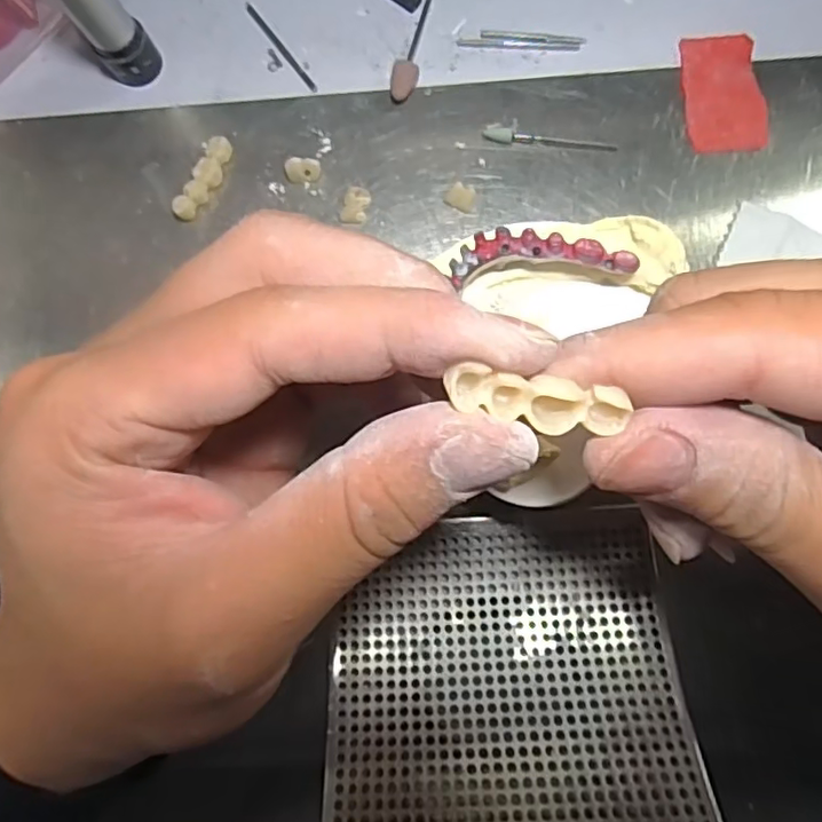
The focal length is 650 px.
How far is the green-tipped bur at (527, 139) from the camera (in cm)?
23.0
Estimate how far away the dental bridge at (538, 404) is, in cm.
11.2
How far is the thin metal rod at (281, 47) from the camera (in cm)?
24.5
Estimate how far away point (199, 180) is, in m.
0.23
